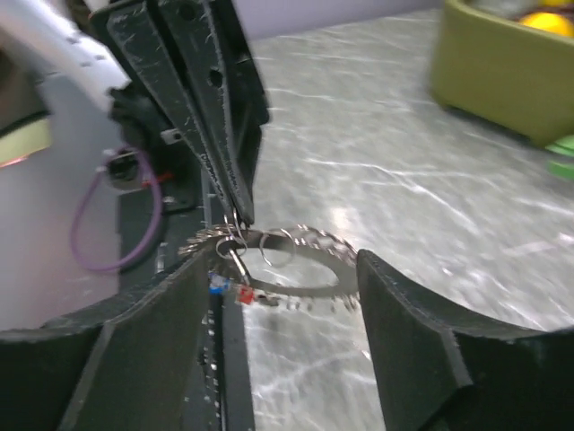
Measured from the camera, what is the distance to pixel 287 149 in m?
0.543

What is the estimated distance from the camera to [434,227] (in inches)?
18.15

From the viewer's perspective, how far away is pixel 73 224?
501mm

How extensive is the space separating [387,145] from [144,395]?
1.650 feet

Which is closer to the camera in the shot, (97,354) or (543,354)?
(543,354)

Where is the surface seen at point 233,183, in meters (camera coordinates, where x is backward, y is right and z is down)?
(-0.197, -0.033, -0.017)

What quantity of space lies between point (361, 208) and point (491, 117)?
0.782ft

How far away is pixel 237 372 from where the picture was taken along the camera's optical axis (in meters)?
0.397

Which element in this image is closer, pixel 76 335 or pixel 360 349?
pixel 76 335

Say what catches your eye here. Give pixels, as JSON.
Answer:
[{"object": "keyring", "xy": [303, 289]}, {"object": "keys", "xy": [229, 289]}]

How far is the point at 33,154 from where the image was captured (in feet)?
1.879

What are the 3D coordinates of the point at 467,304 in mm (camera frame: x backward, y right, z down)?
(-411, 204, 107)

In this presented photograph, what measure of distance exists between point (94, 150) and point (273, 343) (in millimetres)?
422

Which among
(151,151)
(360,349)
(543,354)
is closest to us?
(543,354)

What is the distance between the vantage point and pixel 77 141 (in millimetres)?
579

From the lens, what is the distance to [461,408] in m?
0.061

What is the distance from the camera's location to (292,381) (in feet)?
1.266

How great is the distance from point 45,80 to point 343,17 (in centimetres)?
58.9
